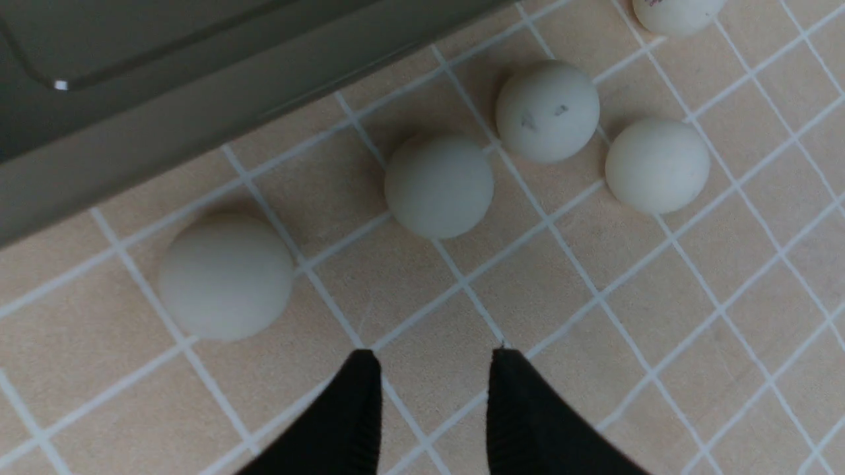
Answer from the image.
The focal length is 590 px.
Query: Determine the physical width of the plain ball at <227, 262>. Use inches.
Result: Best guess: 1.6in.
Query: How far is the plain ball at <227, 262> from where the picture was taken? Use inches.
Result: The depth is 7.2in.
